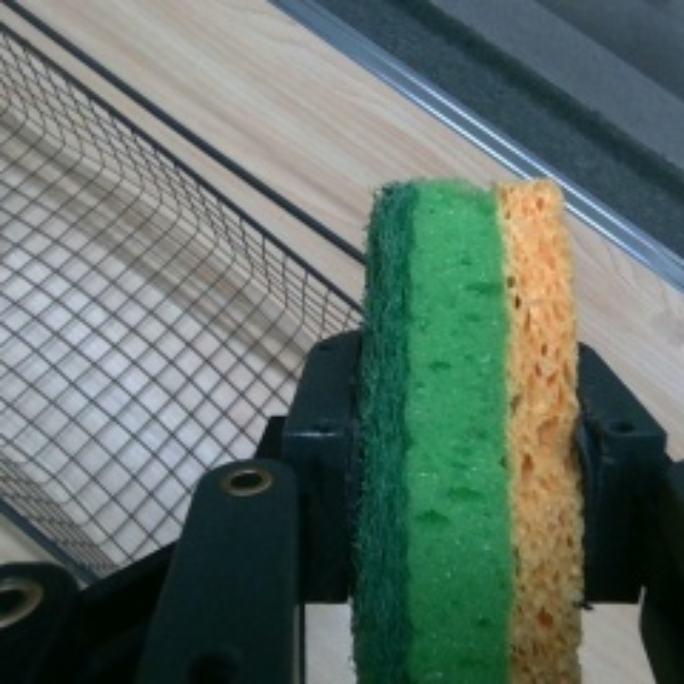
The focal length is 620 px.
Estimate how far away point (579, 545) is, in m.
0.074
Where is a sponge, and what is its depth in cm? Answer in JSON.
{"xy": [468, 503], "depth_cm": 7.3}
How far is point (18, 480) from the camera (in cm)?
27.7
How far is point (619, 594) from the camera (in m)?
0.080
